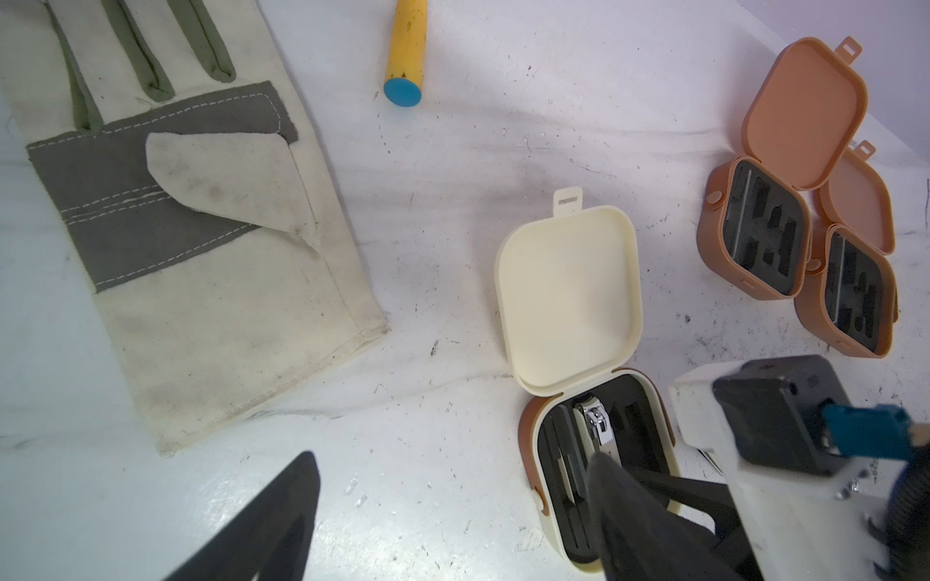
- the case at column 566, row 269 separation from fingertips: 6.3 in
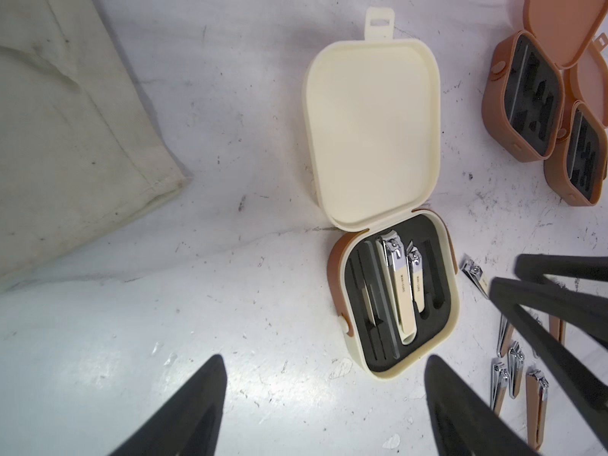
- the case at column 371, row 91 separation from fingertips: 6.1 in
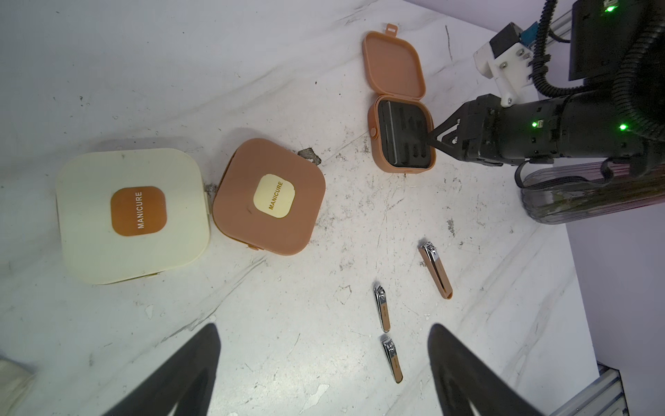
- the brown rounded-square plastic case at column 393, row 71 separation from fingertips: 15.4 in
